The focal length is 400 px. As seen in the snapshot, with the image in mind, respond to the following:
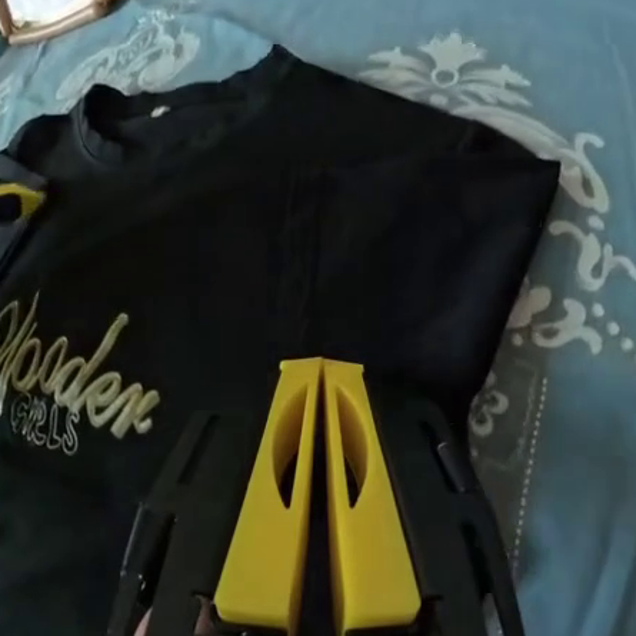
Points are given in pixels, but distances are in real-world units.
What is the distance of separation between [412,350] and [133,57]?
1.844 ft

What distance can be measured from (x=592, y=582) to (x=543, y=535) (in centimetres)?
4.2

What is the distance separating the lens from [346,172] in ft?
0.925

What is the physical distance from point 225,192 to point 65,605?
0.331m

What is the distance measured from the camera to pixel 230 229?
11.44 inches

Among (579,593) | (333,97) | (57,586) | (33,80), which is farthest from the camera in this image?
(33,80)

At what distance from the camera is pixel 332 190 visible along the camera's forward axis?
27.9 centimetres

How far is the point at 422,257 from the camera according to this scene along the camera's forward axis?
0.802 ft

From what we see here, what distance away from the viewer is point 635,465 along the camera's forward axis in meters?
0.175

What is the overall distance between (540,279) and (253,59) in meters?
0.365

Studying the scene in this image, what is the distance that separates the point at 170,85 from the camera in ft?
1.357

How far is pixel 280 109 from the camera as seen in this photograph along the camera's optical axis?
12.61 inches

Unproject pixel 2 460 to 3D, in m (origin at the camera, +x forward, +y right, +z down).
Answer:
(0.264, -0.272, 0.112)

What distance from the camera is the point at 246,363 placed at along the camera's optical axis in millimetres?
247

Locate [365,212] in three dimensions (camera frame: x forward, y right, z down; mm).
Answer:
(266, 31, -71)

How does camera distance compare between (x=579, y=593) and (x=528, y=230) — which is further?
(x=528, y=230)

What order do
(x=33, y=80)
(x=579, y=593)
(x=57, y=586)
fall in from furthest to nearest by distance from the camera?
(x=33, y=80) → (x=57, y=586) → (x=579, y=593)

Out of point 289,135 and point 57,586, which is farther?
point 289,135

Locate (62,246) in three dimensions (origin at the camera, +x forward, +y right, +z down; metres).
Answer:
(0.337, -0.242, -0.074)

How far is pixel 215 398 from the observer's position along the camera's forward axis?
24.3 centimetres

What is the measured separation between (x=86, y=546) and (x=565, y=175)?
1.421 feet

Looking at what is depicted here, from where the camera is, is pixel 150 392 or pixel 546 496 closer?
pixel 546 496

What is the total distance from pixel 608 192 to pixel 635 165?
0.156ft
